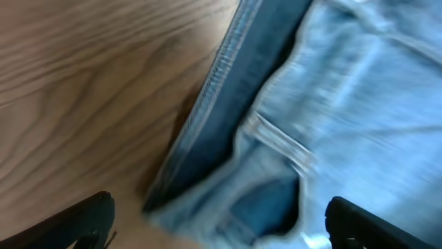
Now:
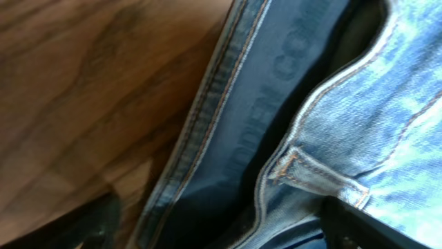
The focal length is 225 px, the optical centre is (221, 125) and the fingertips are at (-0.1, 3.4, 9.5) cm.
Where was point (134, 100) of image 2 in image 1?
[170, 84]
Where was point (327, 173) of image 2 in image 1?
[280, 134]
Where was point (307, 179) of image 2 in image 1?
[268, 136]
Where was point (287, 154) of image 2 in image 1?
[255, 118]
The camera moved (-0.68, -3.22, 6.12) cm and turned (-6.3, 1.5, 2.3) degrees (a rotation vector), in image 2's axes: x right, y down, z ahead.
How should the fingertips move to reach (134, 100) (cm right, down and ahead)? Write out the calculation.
In image 1: (170, 84)
Lens distortion: small
Without the rotation = (170, 84) rotated by (6.3, -1.5, -2.3) degrees = (160, 60)
Shift in y = 60 - 100 = -40 px
Pixels from centre = 60 - 125 = -65 px
Depth = (focal length × move down - pixels from centre × move ahead) / shift = (225 × (-3.22) - (-65) × 6.12) / (-40) = (-724.5 - (-397.8)) / (-40) = -326.7 / (-40) = 8.2 cm
Right of the camera = (x - centre x) × depth / focal length = (134 - 221) × 8.2 / 225 = -3.2 cm
Down from the camera = (y - centre y) × depth / focal length = (100 - 125) × 8.2 / 225 = -0.9 cm
Offset = (right, down, depth) - fingertips = (-3.2, -0.9, 8.2) - (-0.1, 3.4, 9.5) = (-3.1, -4.3, -1.3) cm
Is that point where the fingertips would close? no
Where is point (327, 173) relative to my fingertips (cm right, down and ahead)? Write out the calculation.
In image 1: (280, 134)
Lens distortion: small
Without the rotation = (280, 134) rotated by (6.3, -1.5, -2.3) degrees = (274, 107)
Shift in y = 107 - 173 = -66 px
Pixels from centre = 107 - 125 = -18 px
Depth = (focal length × move down - pixels from centre × move ahead) / shift = (225 × (-3.22) - (-18) × 6.12) / (-66) = (-724.5 - (-110.16)) / (-66) = -614.34 / (-66) = 9.3 cm
Right of the camera = (x - centre x) × depth / focal length = (327 - 221) × 9.3 / 225 = 4.4 cm
Down from the camera = (y - centre y) × depth / focal length = (173 - 125) × 9.3 / 225 = 2.0 cm
Offset = (right, down, depth) - fingertips = (4.4, 2.0, 9.3) - (-0.1, 3.4, 9.5) = (4.5, -1.4, -0.2) cm
Is that point where the fingertips would close? maybe
